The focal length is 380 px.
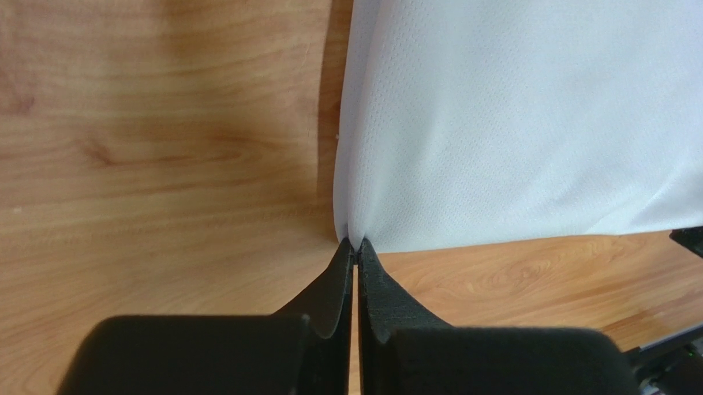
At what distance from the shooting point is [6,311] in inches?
4.56

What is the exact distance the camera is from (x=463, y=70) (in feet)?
0.416

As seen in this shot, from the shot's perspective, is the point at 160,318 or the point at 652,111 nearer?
the point at 160,318

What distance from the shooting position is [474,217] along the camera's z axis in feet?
0.553

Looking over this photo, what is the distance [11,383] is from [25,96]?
0.105 m

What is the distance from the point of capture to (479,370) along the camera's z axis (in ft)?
0.099

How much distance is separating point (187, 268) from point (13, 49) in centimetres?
7.7

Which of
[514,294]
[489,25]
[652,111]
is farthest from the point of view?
[514,294]

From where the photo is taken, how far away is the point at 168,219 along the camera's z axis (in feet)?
0.393

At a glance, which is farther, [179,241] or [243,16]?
[179,241]

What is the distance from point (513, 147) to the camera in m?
0.155

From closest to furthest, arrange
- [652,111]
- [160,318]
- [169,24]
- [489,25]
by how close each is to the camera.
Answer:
1. [160,318]
2. [169,24]
3. [489,25]
4. [652,111]

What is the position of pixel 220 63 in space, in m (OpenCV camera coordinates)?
(-0.035, -0.036, 0.102)

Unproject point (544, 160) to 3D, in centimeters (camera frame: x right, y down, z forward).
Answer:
(8.6, -1.6, 16.5)

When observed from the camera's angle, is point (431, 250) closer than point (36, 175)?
No

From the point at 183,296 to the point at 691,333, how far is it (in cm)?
57.3

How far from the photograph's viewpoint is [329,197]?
0.139m

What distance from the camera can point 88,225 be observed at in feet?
0.365

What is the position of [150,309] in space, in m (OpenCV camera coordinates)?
(-0.073, 0.041, 0.135)

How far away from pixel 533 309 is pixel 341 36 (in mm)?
227

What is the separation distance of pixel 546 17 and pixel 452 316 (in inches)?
6.29

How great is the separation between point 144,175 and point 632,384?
0.386 feet

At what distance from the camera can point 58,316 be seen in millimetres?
123
